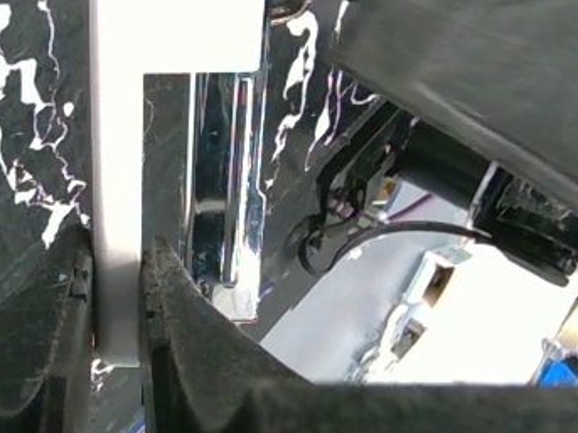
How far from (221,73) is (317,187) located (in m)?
0.307

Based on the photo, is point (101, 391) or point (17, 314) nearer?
point (17, 314)

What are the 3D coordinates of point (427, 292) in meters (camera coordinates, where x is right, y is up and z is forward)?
(0.143, -0.080, 0.847)

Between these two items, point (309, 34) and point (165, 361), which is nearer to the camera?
point (165, 361)

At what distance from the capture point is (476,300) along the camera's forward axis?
38.66 inches

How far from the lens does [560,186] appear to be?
12.0 centimetres

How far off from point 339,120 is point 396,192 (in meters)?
0.125

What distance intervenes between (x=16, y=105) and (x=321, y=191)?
10.30 inches

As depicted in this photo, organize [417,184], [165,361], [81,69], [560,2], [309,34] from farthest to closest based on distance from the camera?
[417,184], [309,34], [81,69], [560,2], [165,361]

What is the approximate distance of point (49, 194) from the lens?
0.212m

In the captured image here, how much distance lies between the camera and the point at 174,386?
0.240ft

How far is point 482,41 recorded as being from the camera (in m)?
0.106

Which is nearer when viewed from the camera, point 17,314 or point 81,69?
point 17,314

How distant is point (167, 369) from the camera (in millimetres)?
79

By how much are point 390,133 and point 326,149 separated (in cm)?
7.3

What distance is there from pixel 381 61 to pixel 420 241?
2.241 ft

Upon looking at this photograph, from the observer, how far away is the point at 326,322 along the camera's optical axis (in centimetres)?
60.9

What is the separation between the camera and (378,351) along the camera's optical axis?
2.862 feet

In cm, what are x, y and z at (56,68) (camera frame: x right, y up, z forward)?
(-6.2, 4.0, 18.7)

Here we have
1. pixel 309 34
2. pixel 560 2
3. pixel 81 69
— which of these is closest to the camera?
pixel 560 2

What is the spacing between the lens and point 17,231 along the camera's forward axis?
0.678 feet

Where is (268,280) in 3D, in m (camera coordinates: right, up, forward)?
(-0.013, -0.036, 0.429)
